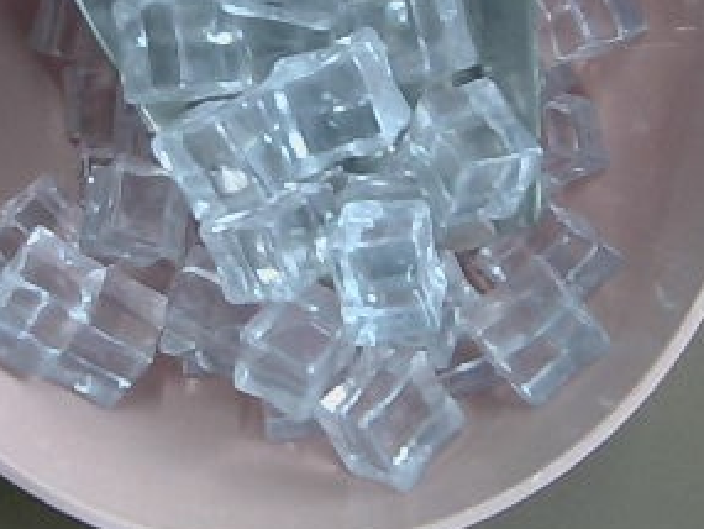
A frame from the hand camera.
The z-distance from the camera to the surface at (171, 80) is 9.4 inches.
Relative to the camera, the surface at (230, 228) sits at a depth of 9.7 inches.
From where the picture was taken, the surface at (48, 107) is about 12.0 inches away.
